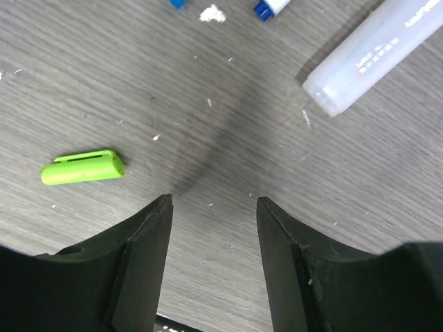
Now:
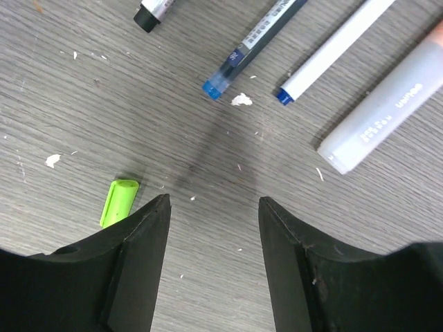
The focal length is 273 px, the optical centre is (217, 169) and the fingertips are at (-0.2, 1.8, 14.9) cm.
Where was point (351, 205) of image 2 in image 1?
[342, 161]
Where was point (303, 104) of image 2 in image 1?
[289, 24]
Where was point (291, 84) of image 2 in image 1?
out of view
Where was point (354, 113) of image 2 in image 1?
[350, 37]
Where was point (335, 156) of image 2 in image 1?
[324, 93]
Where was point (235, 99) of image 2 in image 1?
[204, 13]
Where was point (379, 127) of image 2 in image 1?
[381, 54]
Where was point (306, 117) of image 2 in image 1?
[291, 43]
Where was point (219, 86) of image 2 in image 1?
out of view
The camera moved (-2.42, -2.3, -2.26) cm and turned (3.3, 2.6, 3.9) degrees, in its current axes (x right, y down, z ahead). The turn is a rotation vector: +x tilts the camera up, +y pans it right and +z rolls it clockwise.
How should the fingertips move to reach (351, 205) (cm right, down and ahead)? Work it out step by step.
In image 1: (342, 161)
Lens distortion: small
Without the rotation = (342, 161) rotated by (-3.3, -2.6, -3.9) degrees = (327, 169)
Parallax in y = 169 - 205 = -36 px
Pixels from centre = 169 - 169 = 0 px
Depth = (focal length * move down - pixels from centre * move ahead) / parallax = (273 * (-2.3) - 0 * (-2.26)) / (-36) = (-627.9 - 0) / (-36) = -627.9 / (-36) = 17.4 cm
Right of the camera = (x - centre x) * depth / focal length = (351 - 217) * 17.4 / 273 = 8.5 cm
Down from the camera = (y - centre y) * depth / focal length = (205 - 169) * 17.4 / 273 = 2.3 cm
From the fingertips = (right, down, depth) - fingertips = (8.5, 2.3, 17.4) - (-0.2, 1.8, 14.9) = (8.7, 0.5, 2.5) cm
Between the fingers? no
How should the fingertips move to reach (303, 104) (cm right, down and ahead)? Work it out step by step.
In image 1: (289, 24)
Lens distortion: small
Without the rotation = (289, 24) rotated by (-3.3, -2.6, -3.9) degrees = (265, 41)
Parallax in y = 41 - 104 = -63 px
Pixels from centre = 41 - 169 = -128 px
Depth = (focal length * move down - pixels from centre * move ahead) / parallax = (273 * (-2.3) - (-128) * (-2.26)) / (-63) = (-627.9 - 289.28) / (-63) = -917.18 / (-63) = 14.6 cm
Right of the camera = (x - centre x) * depth / focal length = (303 - 217) * 14.6 / 273 = 4.6 cm
Down from the camera = (y - centre y) * depth / focal length = (104 - 169) * 14.6 / 273 = -3.5 cm
From the fingertips = (right, down, depth) - fingertips = (4.6, -3.5, 14.6) - (-0.2, 1.8, 14.9) = (4.8, -5.3, -0.3) cm
Between the fingers? no
